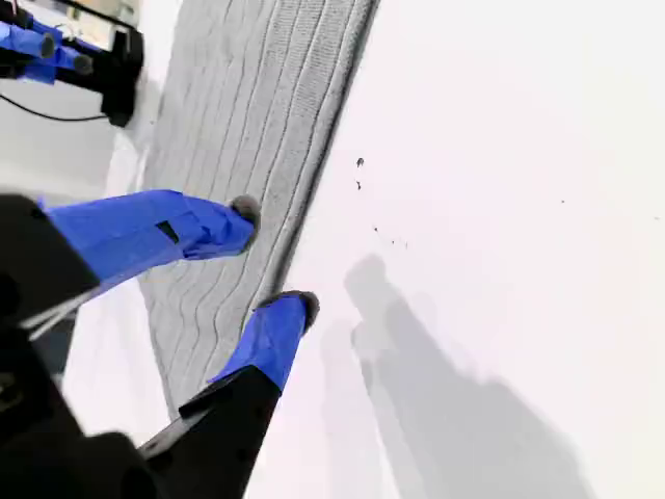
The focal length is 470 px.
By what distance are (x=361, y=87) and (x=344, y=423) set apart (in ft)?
0.361

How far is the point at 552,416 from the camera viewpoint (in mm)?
94

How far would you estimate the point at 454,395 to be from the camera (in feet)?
0.369

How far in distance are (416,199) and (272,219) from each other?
0.080 metres

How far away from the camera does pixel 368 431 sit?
0.133 meters

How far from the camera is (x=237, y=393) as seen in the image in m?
0.092

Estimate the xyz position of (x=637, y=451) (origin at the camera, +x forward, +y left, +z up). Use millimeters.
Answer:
(82, -52, -35)

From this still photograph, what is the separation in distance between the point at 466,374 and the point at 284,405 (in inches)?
3.18

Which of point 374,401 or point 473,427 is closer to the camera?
point 473,427

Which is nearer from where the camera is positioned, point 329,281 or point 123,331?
point 329,281

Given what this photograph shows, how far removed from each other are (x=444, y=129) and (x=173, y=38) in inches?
12.99

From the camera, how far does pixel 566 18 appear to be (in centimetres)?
10.4

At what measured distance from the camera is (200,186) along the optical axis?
27.9cm

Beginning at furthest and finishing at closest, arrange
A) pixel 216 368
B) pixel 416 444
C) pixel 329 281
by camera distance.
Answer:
1. pixel 216 368
2. pixel 329 281
3. pixel 416 444

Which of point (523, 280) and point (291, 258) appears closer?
point (523, 280)

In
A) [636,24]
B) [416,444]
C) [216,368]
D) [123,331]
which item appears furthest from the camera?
[123,331]

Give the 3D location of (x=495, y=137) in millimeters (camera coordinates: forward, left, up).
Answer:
(114, -38, 27)

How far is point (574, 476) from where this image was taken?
0.292ft

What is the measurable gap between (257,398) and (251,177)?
0.141m

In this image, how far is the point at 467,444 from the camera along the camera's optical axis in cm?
10.8

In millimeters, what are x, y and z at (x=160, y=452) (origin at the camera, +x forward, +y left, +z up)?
(75, 28, -32)

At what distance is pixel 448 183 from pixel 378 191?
0.028 metres

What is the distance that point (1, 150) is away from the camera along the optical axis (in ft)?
3.431
